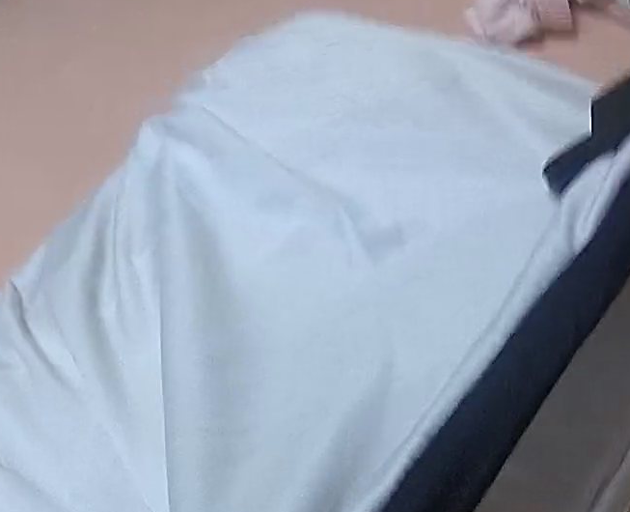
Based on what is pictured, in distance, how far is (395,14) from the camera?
401mm

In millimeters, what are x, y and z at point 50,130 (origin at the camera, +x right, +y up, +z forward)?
(-185, 99, 400)

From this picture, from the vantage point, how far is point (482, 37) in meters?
0.348

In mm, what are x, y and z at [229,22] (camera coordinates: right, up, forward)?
(-62, 196, 466)

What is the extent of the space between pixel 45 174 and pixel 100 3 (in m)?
0.445

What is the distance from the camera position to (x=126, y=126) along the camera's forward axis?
0.363m

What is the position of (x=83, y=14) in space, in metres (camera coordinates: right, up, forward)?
(-0.266, 0.314, 0.663)

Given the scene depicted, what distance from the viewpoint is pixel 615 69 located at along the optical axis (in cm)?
29.0

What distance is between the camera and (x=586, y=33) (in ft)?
1.075

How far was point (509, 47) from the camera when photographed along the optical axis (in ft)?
1.084

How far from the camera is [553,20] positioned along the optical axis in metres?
0.332

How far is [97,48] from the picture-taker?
52.0 centimetres

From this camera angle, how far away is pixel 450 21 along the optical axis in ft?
1.224
